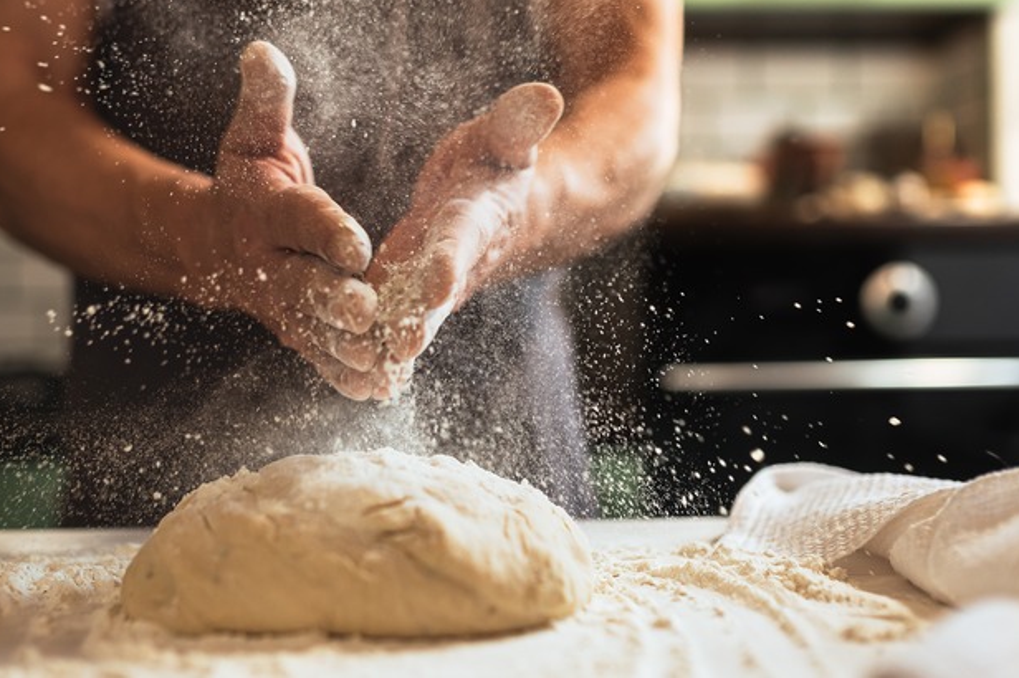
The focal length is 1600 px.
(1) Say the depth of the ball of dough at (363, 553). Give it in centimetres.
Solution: From where the picture was taken, the ball of dough at (363, 553) is about 83.5 centimetres away.
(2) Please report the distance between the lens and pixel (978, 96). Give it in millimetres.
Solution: Pixel (978, 96) sits 1904 millimetres from the camera.
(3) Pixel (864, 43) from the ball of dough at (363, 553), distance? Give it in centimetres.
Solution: The actual distance between pixel (864, 43) and the ball of dough at (363, 553) is close to 141.8 centimetres.
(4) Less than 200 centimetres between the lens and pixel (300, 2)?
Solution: yep
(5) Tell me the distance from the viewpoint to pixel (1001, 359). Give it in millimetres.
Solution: Relative to the camera, pixel (1001, 359) sits at a depth of 1626 millimetres.
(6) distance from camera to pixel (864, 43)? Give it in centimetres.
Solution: Pixel (864, 43) has a depth from the camera of 203.2 centimetres.
